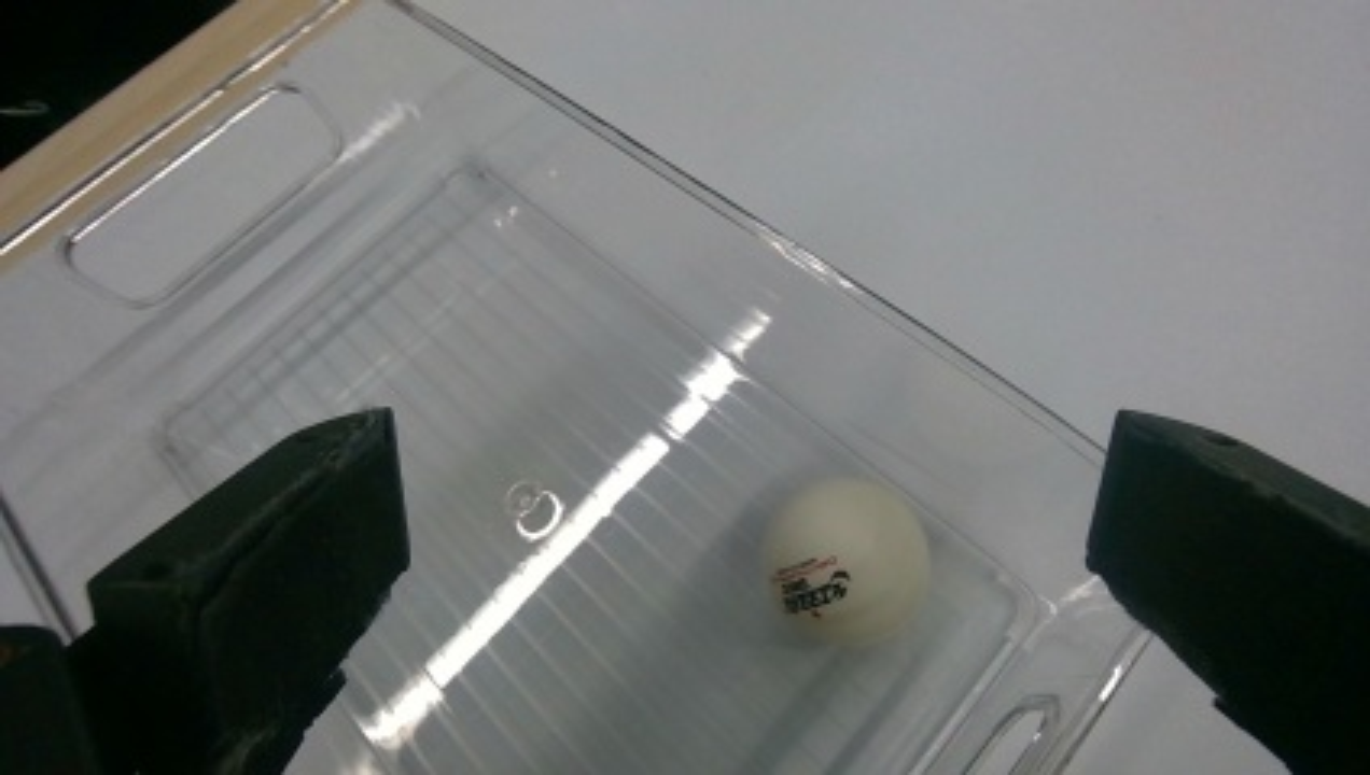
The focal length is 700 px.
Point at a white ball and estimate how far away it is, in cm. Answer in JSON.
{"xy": [844, 550], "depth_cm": 15.5}
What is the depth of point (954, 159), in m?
0.250
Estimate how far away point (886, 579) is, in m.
0.156
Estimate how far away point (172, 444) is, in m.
0.250
